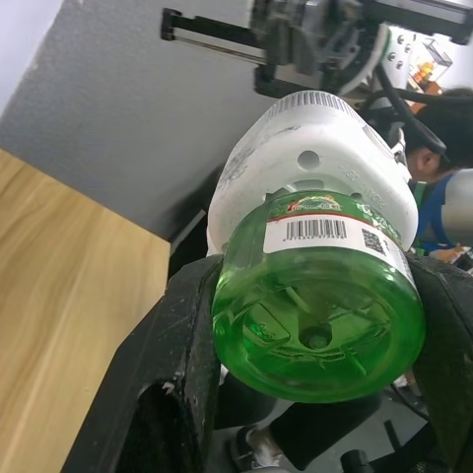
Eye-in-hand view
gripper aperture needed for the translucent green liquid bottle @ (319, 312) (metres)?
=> 0.039 metres wide.
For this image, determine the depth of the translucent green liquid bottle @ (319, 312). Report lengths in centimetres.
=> It's 7.8 centimetres away.
